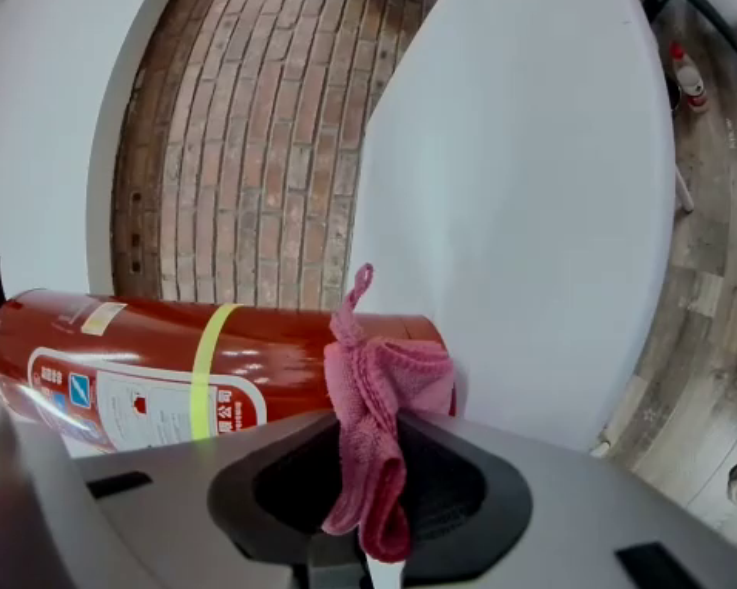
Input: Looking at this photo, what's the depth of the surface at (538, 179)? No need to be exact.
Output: Along the camera's viewing axis, the surface at (538, 179) is 0.08 meters out.
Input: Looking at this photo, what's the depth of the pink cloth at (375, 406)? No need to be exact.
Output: Along the camera's viewing axis, the pink cloth at (375, 406) is 0.10 meters out.
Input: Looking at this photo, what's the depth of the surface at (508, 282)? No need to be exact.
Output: Along the camera's viewing axis, the surface at (508, 282) is 0.10 meters out.
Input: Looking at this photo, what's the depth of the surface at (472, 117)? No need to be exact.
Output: Along the camera's viewing axis, the surface at (472, 117) is 0.13 meters out.
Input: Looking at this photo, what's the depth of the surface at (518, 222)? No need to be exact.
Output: Along the camera's viewing axis, the surface at (518, 222) is 0.10 meters out.
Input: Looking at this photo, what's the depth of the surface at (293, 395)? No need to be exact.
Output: Along the camera's viewing axis, the surface at (293, 395) is 0.11 meters out.
